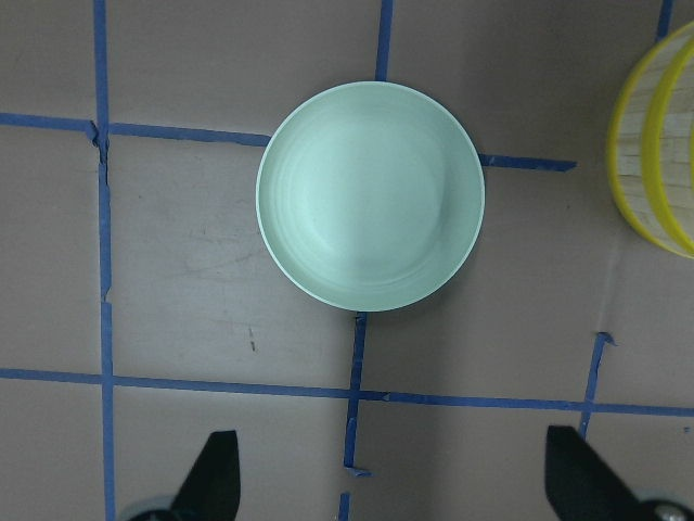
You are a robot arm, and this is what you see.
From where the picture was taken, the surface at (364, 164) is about 44 centimeters away.
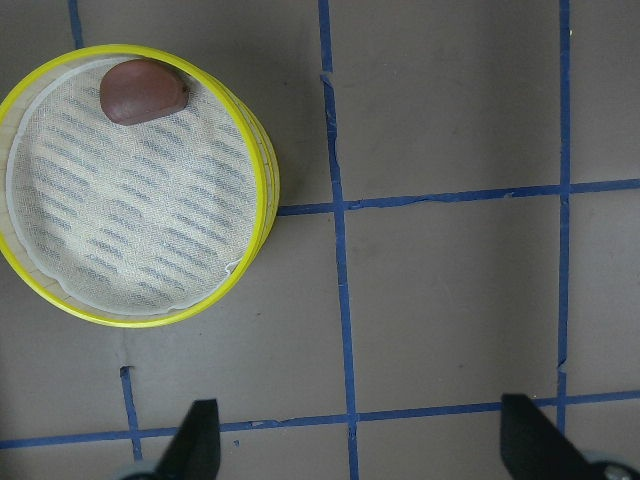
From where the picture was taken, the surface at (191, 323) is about 50 centimeters away.
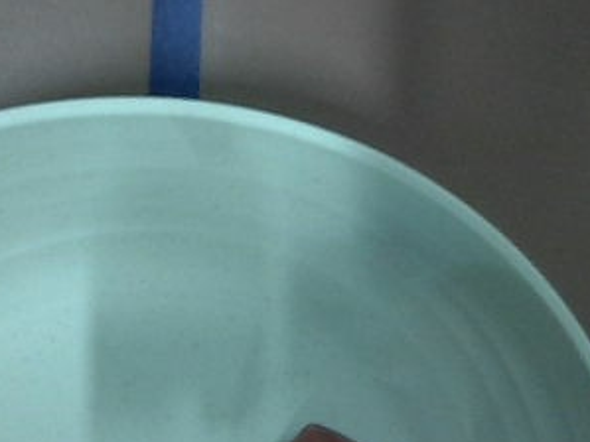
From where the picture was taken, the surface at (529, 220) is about 20 centimeters away.
